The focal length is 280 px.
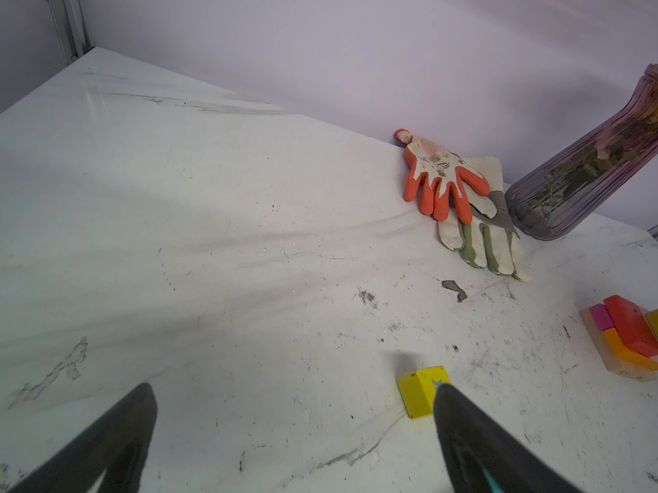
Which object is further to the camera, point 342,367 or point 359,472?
point 342,367

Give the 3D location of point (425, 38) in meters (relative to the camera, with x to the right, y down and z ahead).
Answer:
(0.138, -0.284, 0.422)

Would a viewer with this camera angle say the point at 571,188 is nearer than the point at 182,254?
No

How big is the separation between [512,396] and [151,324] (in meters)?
0.331

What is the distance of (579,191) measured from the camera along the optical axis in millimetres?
440

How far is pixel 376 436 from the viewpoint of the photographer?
0.219m

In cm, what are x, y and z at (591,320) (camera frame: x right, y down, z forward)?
(32.9, 8.8, 39.6)

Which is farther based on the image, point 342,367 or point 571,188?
point 571,188

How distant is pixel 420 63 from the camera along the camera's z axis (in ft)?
1.458

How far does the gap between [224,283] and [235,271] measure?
1.5 cm

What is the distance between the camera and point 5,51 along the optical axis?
281 millimetres

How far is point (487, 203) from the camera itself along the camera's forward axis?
1.533 feet

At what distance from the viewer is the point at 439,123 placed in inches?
20.37

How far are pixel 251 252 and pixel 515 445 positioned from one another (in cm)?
23.6

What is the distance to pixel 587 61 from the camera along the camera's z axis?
1.500 feet

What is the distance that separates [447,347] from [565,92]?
1.505ft

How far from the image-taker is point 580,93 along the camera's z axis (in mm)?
490

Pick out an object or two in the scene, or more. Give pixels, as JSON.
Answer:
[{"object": "tower", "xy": [632, 337]}]
